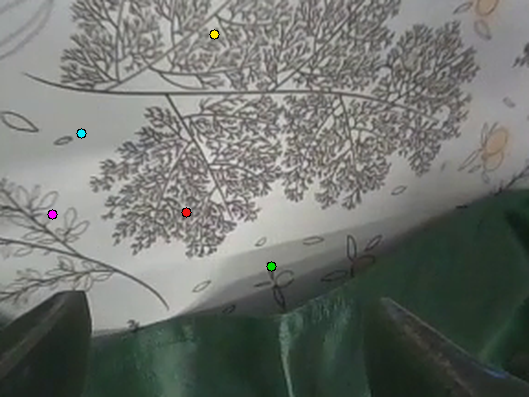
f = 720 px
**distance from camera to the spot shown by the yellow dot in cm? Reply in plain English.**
Roughly 16.8 centimetres from the viewpoint.

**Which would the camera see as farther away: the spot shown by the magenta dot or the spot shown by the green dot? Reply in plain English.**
It's the spot shown by the green dot.

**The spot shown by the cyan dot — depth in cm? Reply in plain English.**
16.2 centimetres.

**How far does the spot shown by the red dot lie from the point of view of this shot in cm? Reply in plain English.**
Close to 18.9 centimetres.

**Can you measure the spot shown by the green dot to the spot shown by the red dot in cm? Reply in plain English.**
Close to 3.9 centimetres.

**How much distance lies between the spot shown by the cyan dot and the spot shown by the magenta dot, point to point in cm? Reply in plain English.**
I'd say 2.1 centimetres.

